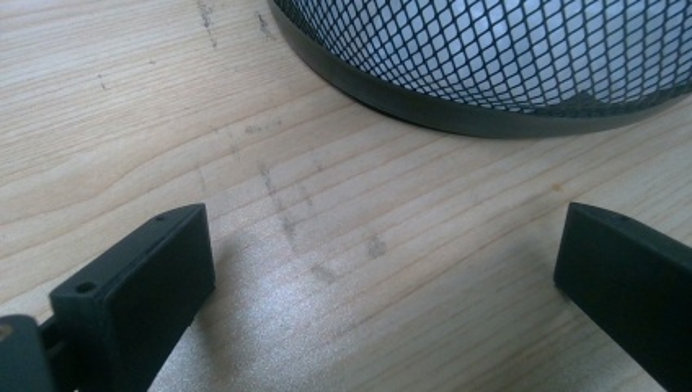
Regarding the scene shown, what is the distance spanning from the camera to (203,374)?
9.4 centimetres

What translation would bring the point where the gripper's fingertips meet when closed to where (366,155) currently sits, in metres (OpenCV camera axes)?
(-0.003, -0.021, 0.008)

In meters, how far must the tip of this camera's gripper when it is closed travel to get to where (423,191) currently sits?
0.018

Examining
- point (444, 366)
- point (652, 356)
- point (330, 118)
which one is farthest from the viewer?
point (330, 118)

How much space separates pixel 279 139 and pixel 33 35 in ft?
0.370

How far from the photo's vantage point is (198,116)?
0.417 ft

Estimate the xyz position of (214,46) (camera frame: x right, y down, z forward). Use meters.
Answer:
(-0.052, -0.060, 0.140)

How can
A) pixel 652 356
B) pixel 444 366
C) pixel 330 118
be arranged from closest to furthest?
1. pixel 652 356
2. pixel 444 366
3. pixel 330 118

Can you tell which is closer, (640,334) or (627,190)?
(640,334)

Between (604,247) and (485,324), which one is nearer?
(604,247)

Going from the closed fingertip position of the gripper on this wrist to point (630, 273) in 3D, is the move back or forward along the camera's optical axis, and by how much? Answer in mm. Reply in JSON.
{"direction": "back", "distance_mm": 44}

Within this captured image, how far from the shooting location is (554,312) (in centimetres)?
10.2

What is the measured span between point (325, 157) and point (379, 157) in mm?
18

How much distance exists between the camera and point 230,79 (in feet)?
0.439

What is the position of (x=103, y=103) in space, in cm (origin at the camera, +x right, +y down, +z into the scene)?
(-8.9, -3.4, 12.9)

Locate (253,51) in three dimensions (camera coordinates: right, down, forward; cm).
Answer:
(-3.7, -5.7, 13.9)

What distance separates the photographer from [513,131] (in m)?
0.114

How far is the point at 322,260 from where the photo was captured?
4.22 inches

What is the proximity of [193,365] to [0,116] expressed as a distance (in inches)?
4.50

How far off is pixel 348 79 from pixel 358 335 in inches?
3.14

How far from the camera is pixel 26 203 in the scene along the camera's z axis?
0.113 m

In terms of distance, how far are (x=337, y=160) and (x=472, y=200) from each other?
4.6 centimetres

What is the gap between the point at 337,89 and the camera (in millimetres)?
132

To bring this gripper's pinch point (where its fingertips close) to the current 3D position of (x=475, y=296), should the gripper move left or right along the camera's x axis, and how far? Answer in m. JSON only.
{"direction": "right", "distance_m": 0.028}

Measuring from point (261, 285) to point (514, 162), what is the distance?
0.092 m

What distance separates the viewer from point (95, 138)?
123 millimetres
